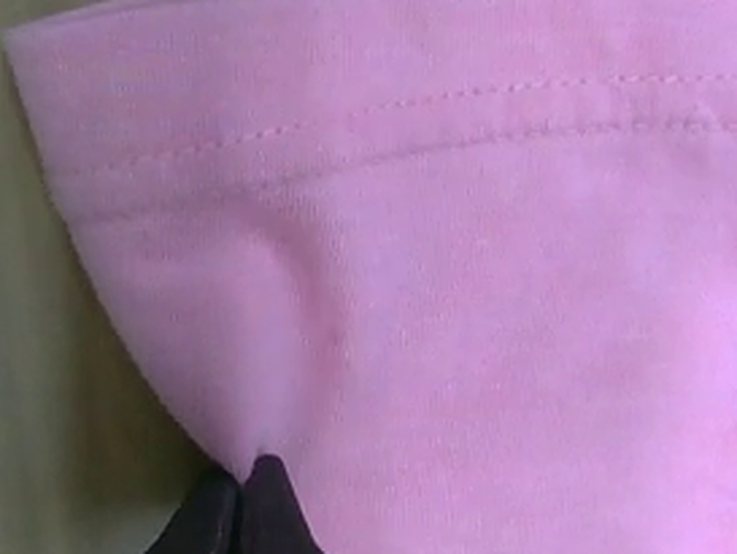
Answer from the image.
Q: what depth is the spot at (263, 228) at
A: 13.5 cm.
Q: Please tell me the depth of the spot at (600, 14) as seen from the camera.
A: 14.2 cm.
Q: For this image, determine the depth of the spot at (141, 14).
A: 12.6 cm.
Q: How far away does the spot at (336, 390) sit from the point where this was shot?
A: 14.3 cm.
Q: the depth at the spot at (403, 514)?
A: 15.0 cm.
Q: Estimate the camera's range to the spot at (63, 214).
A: 13.0 cm.
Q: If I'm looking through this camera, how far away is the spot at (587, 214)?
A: 14.7 cm.
